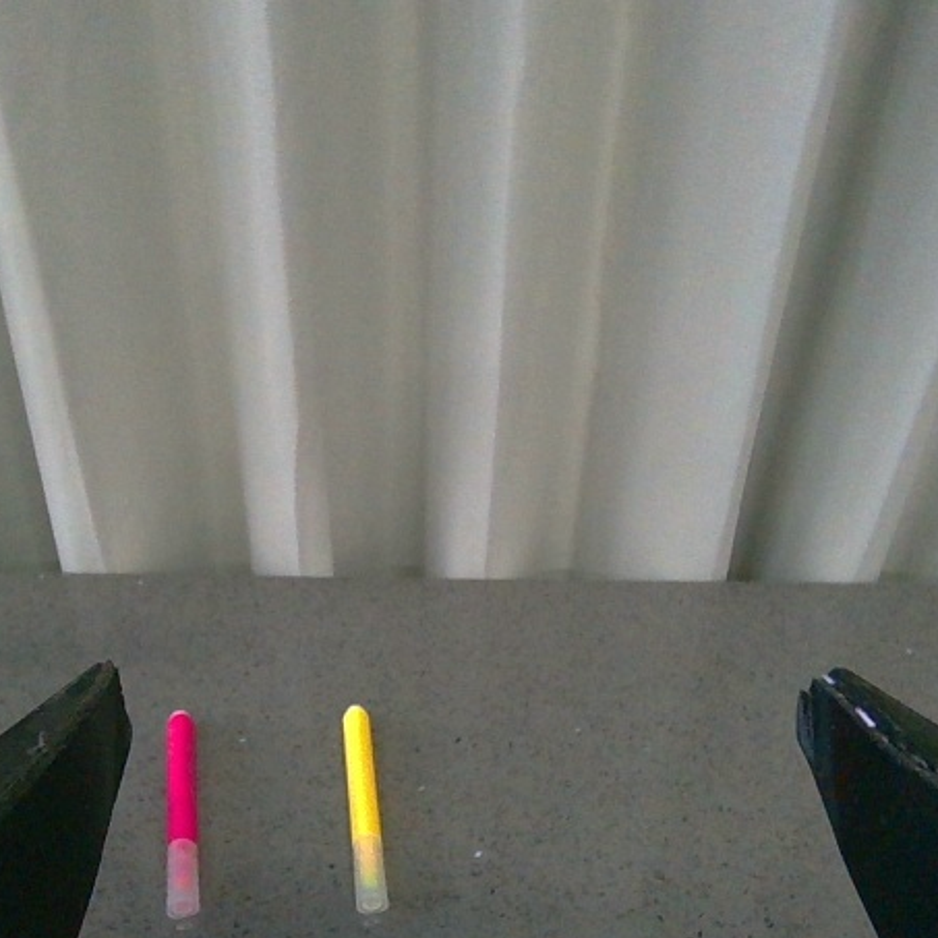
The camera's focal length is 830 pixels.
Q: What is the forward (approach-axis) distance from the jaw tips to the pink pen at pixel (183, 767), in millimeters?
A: About 252 millimeters.
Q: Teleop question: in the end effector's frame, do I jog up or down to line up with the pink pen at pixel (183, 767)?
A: Down.
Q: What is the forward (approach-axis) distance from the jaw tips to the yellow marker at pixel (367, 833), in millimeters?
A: About 208 millimeters.
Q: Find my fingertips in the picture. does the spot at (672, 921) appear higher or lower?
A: Lower.
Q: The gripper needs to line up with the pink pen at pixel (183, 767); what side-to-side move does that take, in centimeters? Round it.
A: 12 centimeters to the left.
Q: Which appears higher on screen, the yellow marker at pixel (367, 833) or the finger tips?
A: The finger tips.
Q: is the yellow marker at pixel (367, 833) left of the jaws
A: Yes.
